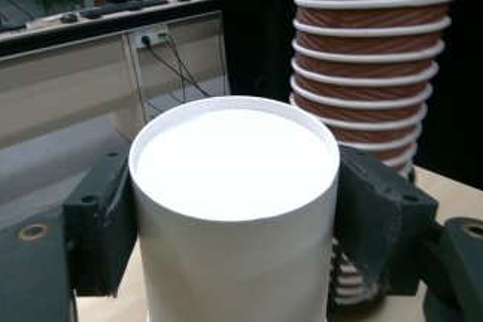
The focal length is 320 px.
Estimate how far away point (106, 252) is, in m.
0.07
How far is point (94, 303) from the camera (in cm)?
31.8
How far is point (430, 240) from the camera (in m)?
0.07
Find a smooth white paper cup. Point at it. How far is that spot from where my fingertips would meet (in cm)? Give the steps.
Where the fingertips would meet: at (234, 164), depth: about 11.4 cm
Smooth white paper cup: at (234, 210), depth: about 7.4 cm
Forward = object depth - fingertip depth = 7.4 - 11.4 = -4.0 cm
Right of the fingertips: about -0.3 cm
Down from the fingertips: about 0.8 cm
Distance = sqrt(forward^2 + right^2 + down^2) = sqrt((-4.0)^2 + (-0.3)^2 + 0.8^2) = 4.1 cm
